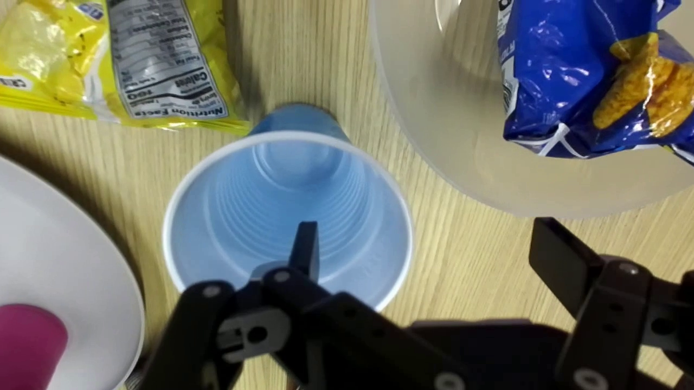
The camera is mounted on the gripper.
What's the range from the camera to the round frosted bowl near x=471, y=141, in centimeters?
22.7
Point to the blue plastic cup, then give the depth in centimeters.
x=282, y=195, 24.9 cm
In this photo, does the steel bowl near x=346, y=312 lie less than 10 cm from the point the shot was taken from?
Steel bowl not found.
